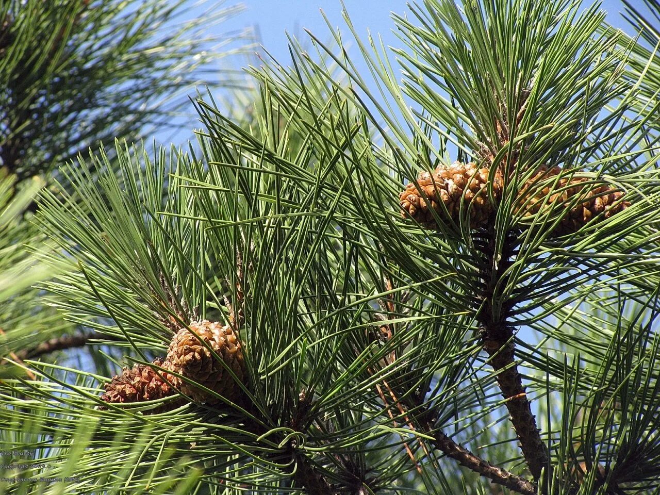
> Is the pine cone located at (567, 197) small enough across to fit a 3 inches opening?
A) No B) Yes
B
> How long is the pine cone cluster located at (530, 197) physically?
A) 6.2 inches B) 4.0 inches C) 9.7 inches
A
